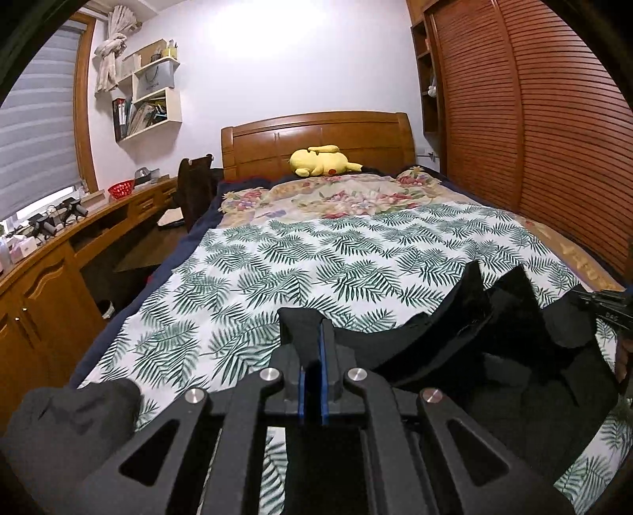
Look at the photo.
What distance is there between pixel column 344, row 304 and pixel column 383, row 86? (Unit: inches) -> ~74.3in.
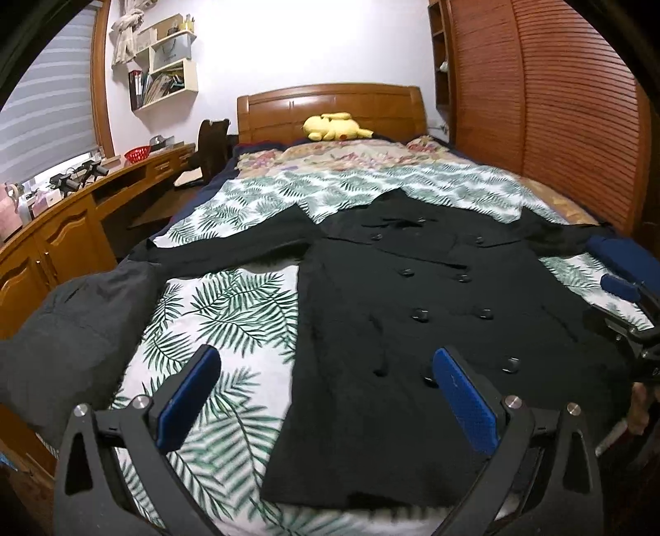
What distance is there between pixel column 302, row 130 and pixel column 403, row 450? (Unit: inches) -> ~76.0in.
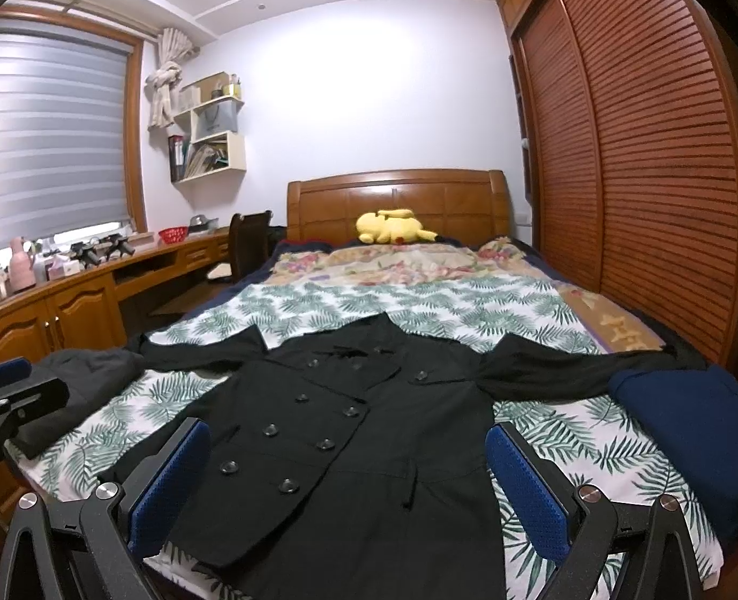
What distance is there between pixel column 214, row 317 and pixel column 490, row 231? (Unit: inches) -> ~66.8in.
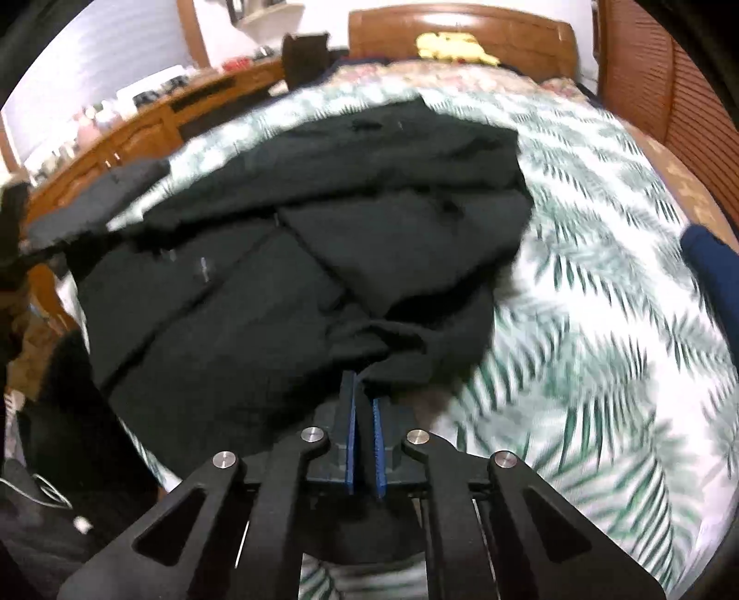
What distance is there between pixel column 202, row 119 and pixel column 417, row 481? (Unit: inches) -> ~68.5in.
